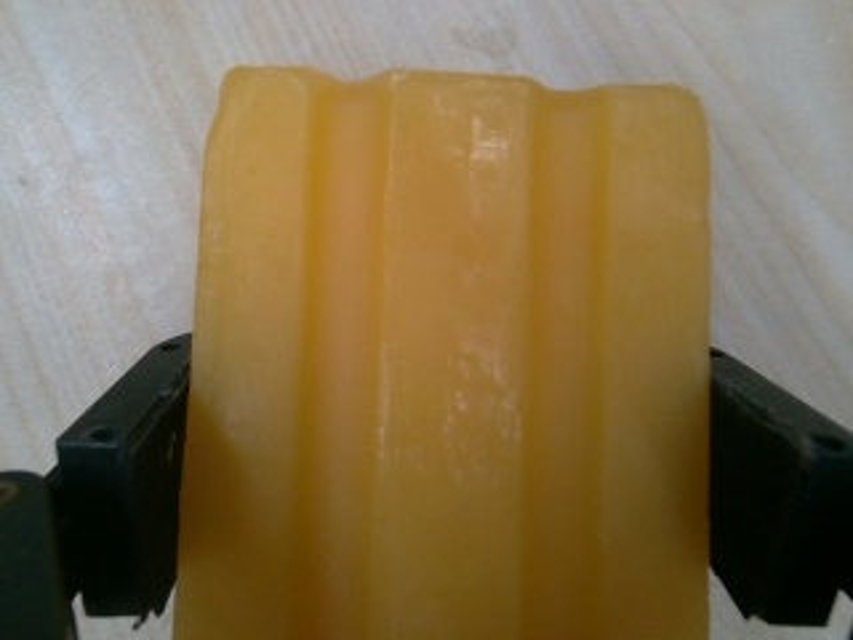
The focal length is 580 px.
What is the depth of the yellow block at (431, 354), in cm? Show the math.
Real span ≈ 6.5 cm
Opposite edges: (195, 354), (705, 354)
Apparent span = 705 - 195 = 510 px
Depth = focal length · real span / apparent span = 580 · 6.5 / 510 = 7.4 cm
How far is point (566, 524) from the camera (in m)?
0.07
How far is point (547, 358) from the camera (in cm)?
7.0
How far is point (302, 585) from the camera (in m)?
0.07
